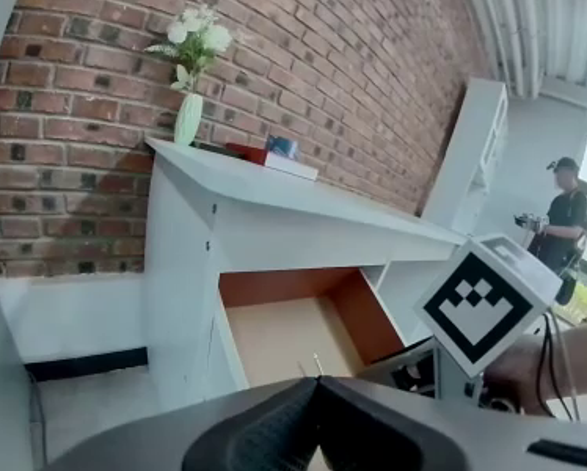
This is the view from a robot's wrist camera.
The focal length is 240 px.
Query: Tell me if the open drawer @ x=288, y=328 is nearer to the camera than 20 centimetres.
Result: No.
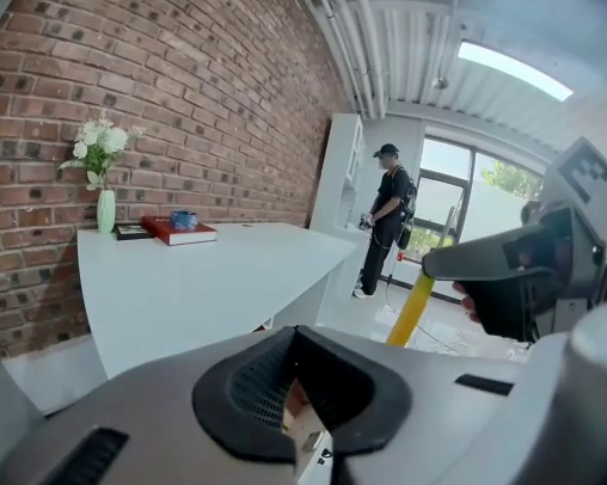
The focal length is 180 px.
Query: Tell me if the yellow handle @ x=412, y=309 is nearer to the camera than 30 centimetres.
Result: Yes.
